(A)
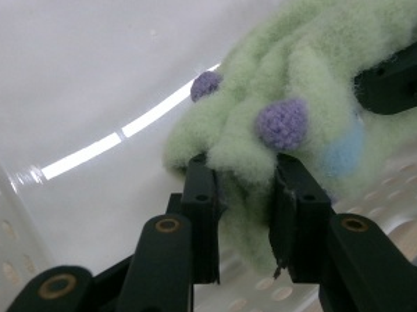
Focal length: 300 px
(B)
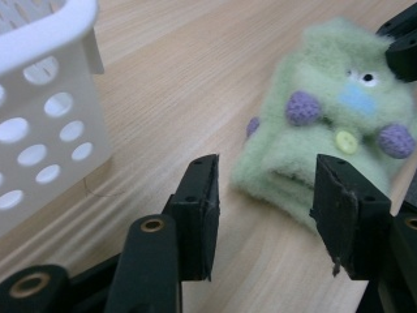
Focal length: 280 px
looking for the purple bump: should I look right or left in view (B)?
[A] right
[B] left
[A] right

